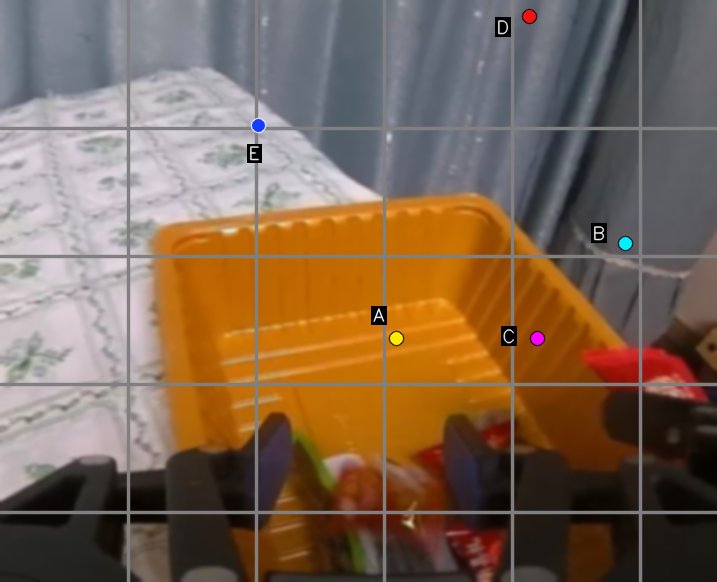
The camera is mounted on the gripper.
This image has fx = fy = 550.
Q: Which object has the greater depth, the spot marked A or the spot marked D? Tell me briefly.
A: The spot marked D is the farther one.
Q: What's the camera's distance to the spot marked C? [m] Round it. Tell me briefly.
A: Roughly 0.30 m from the viewpoint.
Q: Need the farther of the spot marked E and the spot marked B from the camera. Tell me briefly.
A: Probably the spot marked B.
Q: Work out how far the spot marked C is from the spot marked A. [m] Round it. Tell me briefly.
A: roughly 0.09 m
